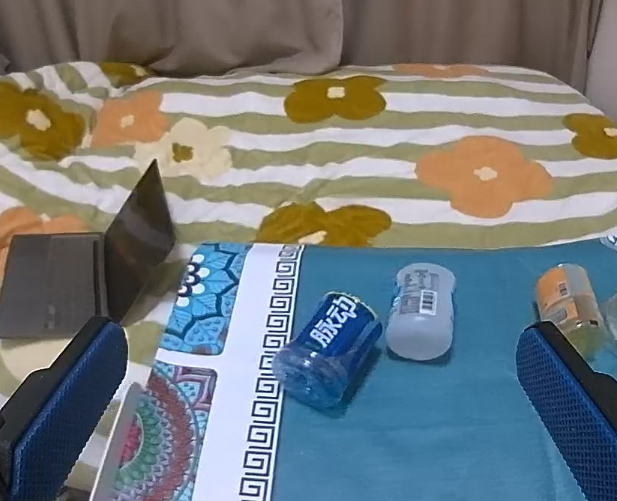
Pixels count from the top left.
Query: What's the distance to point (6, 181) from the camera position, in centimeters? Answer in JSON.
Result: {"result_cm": 90.1}
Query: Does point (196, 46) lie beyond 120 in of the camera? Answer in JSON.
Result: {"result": false}
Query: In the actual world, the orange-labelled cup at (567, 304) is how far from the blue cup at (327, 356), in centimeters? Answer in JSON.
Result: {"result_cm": 22.2}
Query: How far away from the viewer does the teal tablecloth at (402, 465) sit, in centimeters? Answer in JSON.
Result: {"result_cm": 34.2}
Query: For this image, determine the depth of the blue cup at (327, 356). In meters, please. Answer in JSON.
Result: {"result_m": 0.359}
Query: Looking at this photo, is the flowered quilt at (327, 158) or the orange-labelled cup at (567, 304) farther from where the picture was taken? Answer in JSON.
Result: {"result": "flowered quilt"}
